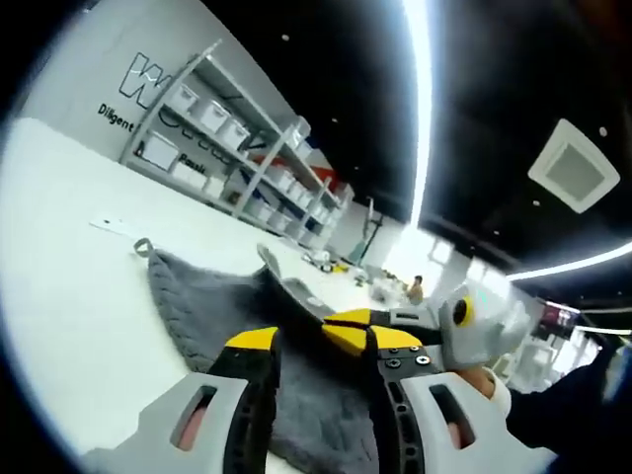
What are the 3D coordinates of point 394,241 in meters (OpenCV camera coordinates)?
(2.313, 0.172, 6.222)

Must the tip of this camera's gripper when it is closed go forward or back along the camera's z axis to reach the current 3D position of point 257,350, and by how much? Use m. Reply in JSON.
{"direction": "back", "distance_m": 0.041}

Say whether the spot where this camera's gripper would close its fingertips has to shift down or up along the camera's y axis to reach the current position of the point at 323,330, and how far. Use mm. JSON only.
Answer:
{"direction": "down", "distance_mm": 42}

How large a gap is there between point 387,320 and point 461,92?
2.524m

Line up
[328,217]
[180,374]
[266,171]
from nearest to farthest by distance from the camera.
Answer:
[180,374] → [266,171] → [328,217]

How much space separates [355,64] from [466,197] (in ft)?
9.785

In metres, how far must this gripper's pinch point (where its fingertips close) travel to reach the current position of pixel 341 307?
0.432

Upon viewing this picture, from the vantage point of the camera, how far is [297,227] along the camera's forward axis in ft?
12.478

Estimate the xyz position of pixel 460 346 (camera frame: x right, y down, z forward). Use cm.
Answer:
(11.9, 9.3, 12.9)

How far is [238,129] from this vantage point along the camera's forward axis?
1.860 m

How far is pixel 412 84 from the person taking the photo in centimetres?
177.4

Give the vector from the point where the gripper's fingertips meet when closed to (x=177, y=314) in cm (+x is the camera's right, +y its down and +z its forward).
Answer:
(-12.1, 1.8, 1.7)

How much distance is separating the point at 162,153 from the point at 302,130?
190.6 cm

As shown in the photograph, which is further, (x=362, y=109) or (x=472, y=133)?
(x=362, y=109)

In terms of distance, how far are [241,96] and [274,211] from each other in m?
1.869

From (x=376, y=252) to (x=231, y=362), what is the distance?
6.151 meters

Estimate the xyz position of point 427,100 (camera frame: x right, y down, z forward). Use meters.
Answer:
(1.026, -1.297, 1.503)

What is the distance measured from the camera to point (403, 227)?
598.3 centimetres

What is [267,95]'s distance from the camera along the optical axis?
2.549 m

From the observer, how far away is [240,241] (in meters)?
0.625

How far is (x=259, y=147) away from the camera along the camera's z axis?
9.505 feet

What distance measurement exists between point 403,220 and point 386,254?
115.5 centimetres

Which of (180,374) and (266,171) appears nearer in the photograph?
(180,374)

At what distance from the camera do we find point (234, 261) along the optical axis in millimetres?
410

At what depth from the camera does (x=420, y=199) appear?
3860 millimetres

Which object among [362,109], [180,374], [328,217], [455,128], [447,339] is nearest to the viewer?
[180,374]

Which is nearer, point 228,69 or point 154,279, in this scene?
point 154,279
